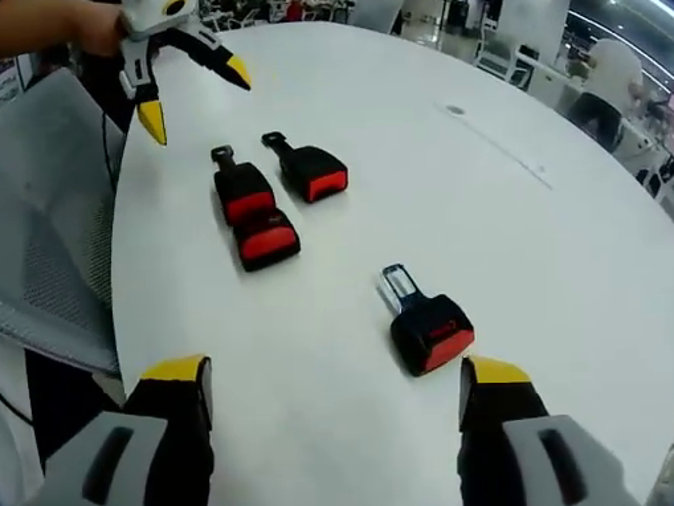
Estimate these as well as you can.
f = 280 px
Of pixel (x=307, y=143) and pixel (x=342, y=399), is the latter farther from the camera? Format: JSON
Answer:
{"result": false}
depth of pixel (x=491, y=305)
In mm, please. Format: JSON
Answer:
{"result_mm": 226}
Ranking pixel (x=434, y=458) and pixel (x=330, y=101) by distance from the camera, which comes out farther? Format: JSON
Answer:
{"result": "pixel (x=330, y=101)"}
